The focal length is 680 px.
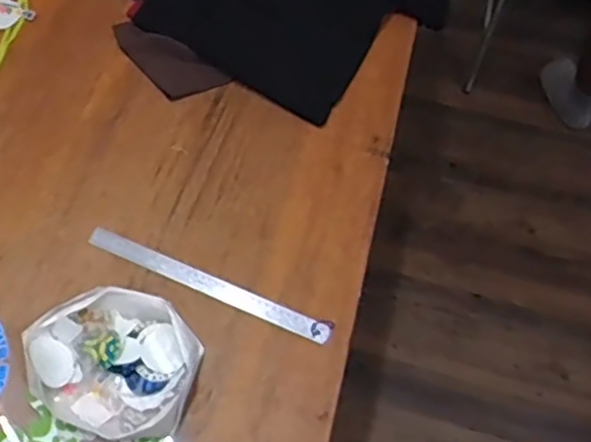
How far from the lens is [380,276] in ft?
5.787

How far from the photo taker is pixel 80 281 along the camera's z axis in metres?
0.861

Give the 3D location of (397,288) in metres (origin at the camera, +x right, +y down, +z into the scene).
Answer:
(0.257, 0.171, 1.756)

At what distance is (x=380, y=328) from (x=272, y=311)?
87.5 cm

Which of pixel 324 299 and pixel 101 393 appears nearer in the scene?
pixel 101 393

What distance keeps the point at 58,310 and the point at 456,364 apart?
3.712 ft

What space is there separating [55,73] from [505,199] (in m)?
1.283

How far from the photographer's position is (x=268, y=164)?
3.164 feet

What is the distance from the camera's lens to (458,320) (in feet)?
5.702

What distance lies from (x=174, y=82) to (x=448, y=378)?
3.375 feet

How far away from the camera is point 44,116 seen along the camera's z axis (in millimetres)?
972

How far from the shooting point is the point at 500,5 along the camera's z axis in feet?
6.636

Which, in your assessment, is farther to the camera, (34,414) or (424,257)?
(424,257)

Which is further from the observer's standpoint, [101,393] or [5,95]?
[5,95]

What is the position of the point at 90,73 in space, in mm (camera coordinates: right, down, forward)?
(-309, -223, 1014)

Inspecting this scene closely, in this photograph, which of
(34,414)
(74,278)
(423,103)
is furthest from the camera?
(423,103)

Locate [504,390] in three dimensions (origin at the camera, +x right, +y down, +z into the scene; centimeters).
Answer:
(49.3, 40.1, 166.1)

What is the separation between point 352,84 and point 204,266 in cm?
37.2

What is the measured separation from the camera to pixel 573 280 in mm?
1808

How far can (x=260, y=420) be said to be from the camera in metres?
0.802

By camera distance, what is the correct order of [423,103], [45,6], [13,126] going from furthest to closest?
[423,103] > [45,6] > [13,126]

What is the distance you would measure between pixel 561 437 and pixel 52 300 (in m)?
1.275

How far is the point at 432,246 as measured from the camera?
1786mm
